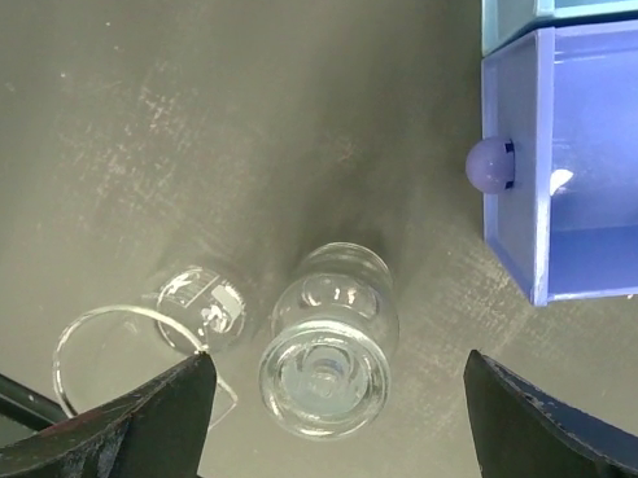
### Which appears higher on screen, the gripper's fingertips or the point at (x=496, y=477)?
the gripper's fingertips

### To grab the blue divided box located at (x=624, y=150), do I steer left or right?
right

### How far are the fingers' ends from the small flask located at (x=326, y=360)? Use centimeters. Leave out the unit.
0.9

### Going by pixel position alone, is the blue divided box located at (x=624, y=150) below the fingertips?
no

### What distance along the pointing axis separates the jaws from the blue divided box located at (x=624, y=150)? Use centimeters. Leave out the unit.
9.4

